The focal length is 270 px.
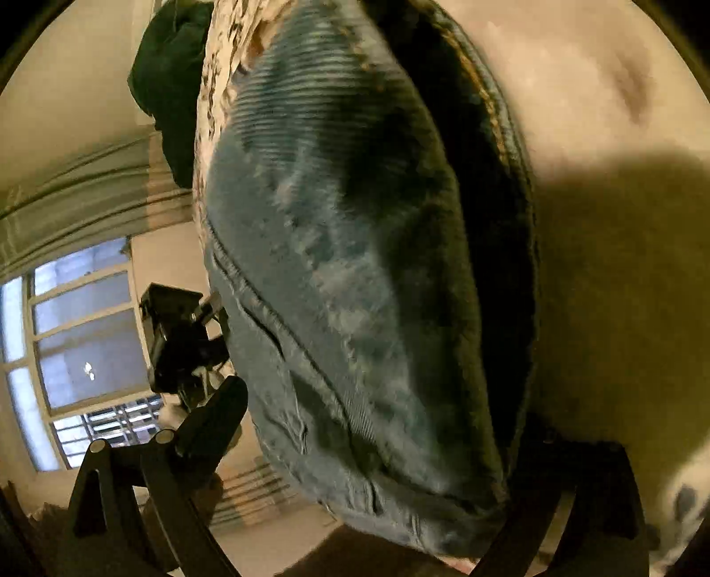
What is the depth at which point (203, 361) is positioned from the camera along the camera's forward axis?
10.67 inches

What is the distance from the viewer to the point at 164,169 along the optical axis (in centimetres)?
135.2

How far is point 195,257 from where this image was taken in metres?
1.509

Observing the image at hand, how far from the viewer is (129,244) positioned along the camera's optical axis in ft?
4.460

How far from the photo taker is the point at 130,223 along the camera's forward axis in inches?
48.37

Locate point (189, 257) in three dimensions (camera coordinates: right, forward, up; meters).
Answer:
(-1.037, 1.495, 0.270)

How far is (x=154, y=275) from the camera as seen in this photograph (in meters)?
1.397

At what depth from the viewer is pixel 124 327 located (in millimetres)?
1365

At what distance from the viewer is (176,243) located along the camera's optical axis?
1456 mm

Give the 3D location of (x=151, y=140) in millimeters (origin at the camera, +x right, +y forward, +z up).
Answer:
(-1427, 1277, 1127)

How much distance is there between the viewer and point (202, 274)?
1530mm
